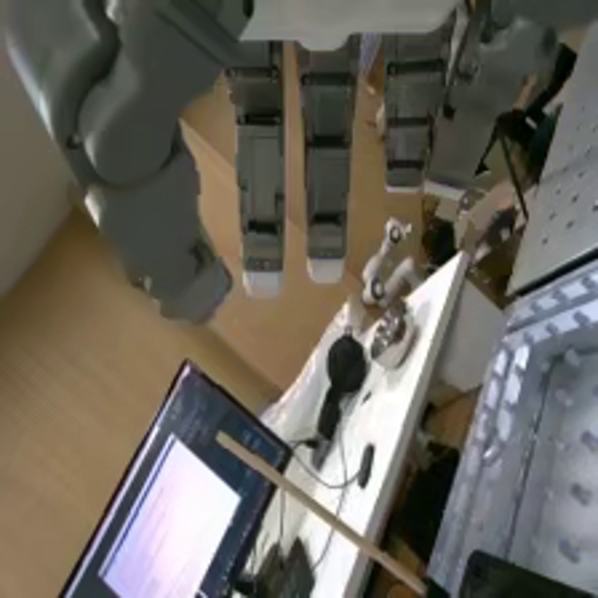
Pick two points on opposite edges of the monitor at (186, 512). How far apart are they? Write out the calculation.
Physical size ≈ 33.2 cm
Edge pixels: (121, 478), (251, 546)
Size in the image = √((251 − 121)² + (546 − 478)²) = 147 px
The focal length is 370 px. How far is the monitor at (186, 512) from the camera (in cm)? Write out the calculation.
Depth = focal length × physical size / size in the image = 370 × 33.2 / 147 = 83.6 cm
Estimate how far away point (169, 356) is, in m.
2.499
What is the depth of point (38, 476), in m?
2.233
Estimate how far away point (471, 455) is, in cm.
30.5
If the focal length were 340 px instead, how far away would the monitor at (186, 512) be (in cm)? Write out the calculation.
Depth = focal length × physical size / size in the image = 340 × 33.2 / 147 = 76.8 cm
